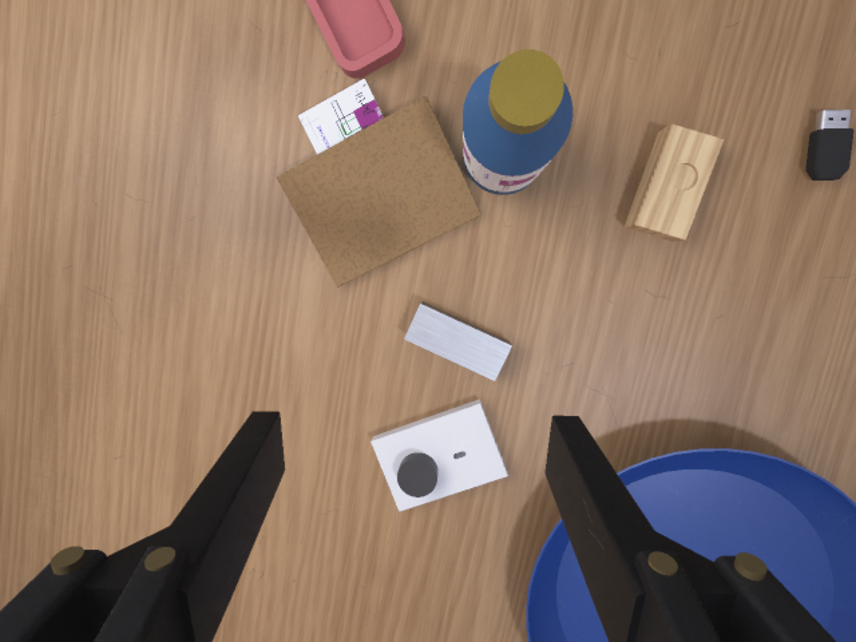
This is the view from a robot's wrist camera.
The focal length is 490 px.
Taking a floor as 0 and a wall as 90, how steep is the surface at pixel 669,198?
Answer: 0°
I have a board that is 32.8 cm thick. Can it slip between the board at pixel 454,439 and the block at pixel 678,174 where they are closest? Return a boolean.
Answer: false
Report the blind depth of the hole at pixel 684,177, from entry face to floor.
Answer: 0.3 cm
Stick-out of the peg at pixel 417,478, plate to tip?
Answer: 1.1 cm
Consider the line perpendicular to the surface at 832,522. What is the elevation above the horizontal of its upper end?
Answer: 47°
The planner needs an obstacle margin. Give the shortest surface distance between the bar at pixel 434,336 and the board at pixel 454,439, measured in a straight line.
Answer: 2.0 cm
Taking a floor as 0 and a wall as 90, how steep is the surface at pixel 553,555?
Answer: 43°
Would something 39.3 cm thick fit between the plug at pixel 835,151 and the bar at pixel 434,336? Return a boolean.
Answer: false
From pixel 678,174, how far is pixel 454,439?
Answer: 22.4 cm
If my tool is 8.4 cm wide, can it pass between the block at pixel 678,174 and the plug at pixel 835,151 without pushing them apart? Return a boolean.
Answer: false
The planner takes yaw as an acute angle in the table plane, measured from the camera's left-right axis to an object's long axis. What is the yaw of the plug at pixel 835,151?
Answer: 89°
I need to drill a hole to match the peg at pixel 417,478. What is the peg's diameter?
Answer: 2.8 cm
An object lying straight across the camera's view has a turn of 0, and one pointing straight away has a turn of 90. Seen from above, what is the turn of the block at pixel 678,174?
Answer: 73°
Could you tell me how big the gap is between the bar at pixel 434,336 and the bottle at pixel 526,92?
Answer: 8.5 cm
